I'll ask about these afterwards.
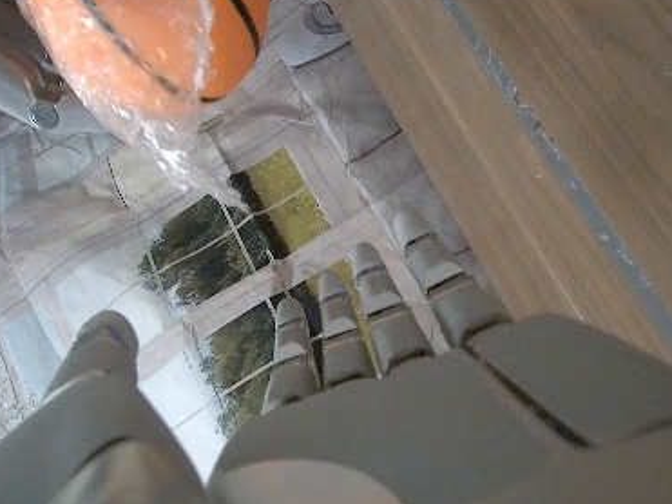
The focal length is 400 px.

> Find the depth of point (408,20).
The estimated depth of point (408,20) from the camera is 40.8 centimetres.
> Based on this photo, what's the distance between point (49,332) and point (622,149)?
Measured in 3D, the distance from point (49,332) to point (622,149) is 69.7 centimetres.
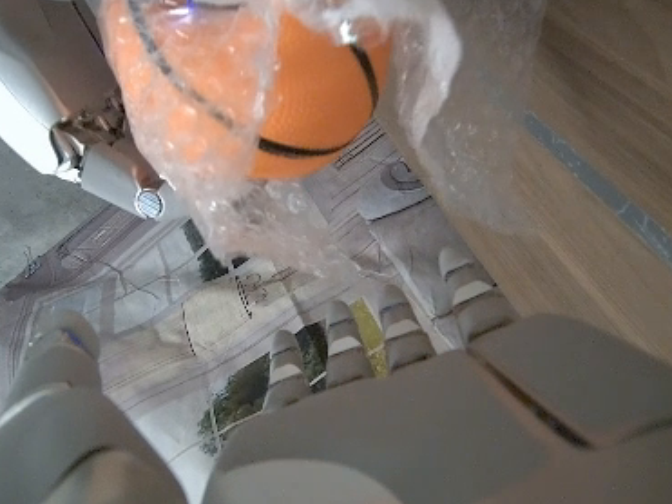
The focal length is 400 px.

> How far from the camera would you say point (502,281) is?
Point (502,281) is at a depth of 50.9 centimetres.
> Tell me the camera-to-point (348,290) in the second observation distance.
Measured from the camera, point (348,290) in the second observation is 59.3 centimetres away.
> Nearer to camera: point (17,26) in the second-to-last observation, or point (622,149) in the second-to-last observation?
Of the two, point (17,26) in the second-to-last observation and point (622,149) in the second-to-last observation, the one nearest the camera is point (17,26) in the second-to-last observation.
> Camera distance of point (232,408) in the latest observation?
From the lens, point (232,408) in the latest observation is about 51.4 centimetres away.
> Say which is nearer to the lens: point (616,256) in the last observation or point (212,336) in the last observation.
Point (616,256) in the last observation and point (212,336) in the last observation differ in depth, and the closer of them is point (616,256) in the last observation.
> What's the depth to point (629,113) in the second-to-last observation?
Point (629,113) in the second-to-last observation has a depth from the camera of 22.1 centimetres.
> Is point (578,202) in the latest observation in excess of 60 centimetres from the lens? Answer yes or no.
no
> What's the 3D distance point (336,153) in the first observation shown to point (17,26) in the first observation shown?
The Euclidean distance from point (336,153) in the first observation shown to point (17,26) in the first observation shown measures 44.1 centimetres.
